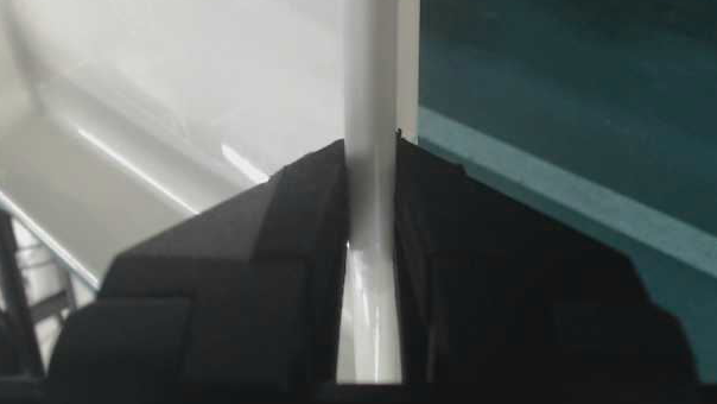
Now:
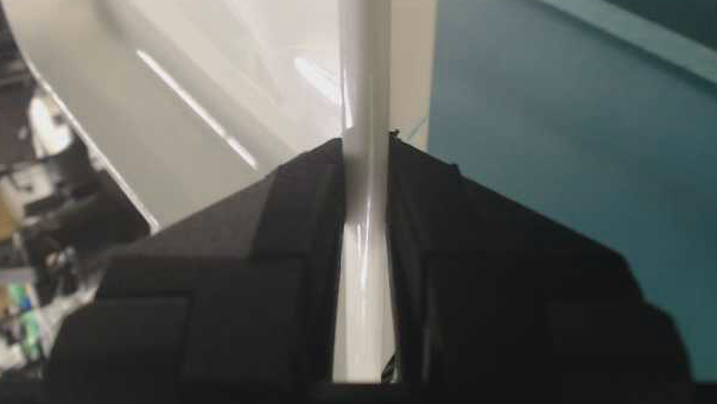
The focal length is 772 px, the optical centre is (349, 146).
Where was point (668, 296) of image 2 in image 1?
out of view
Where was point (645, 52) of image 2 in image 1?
[515, 180]
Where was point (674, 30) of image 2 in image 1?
[543, 153]
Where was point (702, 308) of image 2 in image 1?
out of view
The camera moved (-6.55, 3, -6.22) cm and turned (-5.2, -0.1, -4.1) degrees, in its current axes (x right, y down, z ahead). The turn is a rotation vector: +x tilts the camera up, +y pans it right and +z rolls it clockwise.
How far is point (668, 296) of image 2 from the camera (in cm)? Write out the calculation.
Same point in image 1: out of view, so can't triangulate
Estimated depth ≈ 34.0 cm
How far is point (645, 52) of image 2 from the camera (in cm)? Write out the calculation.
Same point in image 1: (515, 180)
Lens distortion: small
Without the rotation = (515, 180) rotated by (5.2, 0.1, 4.1) degrees = (516, 122)
Shift in x = 516 - 645 = -129 px
Pixels from centre = 516 - 349 = 167 px
Depth = (focal length * move right - pixels from centre * move ahead) / shift = (772 * (-6.55) - 167 * (-6.22)) / (-129) = (-5056.6 - (-1038.74)) / (-129) = -4017.86 / (-129) = 31.1 cm
